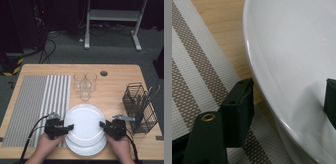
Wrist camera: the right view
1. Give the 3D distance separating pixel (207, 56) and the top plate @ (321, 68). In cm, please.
around 10.6 cm
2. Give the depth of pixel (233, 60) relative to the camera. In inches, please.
around 5.4 in
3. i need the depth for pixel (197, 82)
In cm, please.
around 11.9 cm
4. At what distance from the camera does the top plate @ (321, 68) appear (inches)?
around 5.6 in
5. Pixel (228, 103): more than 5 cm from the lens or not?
yep
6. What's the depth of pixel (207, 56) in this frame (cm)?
around 13.2 cm
